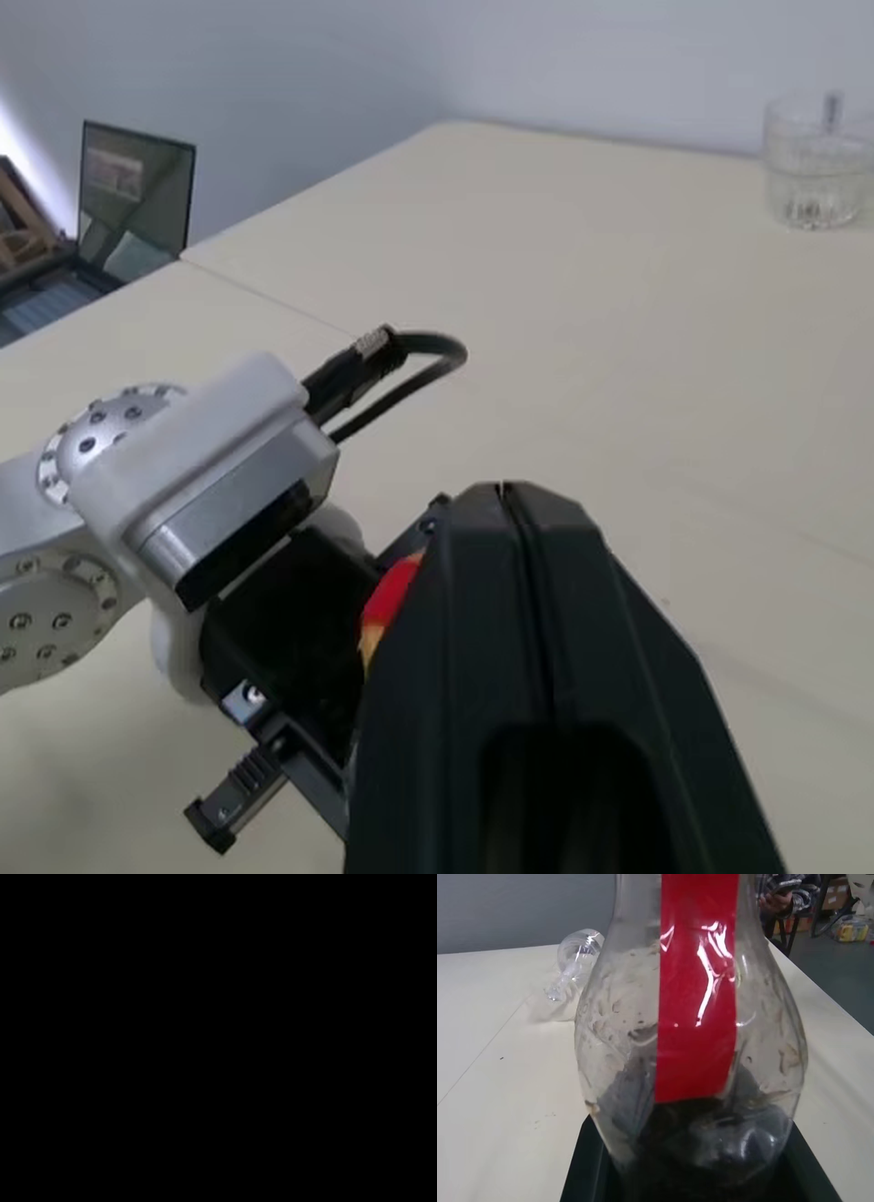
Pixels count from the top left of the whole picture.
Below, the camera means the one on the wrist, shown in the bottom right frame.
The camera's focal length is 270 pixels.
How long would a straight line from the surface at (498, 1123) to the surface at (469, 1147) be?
2.5 cm

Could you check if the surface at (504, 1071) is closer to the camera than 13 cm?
No

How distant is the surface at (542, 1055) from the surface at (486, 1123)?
9.0 cm

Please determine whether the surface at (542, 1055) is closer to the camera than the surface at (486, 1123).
No

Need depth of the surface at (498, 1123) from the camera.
21.6 cm

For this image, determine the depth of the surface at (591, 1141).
6.6 cm

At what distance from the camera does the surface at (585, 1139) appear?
6.7 cm

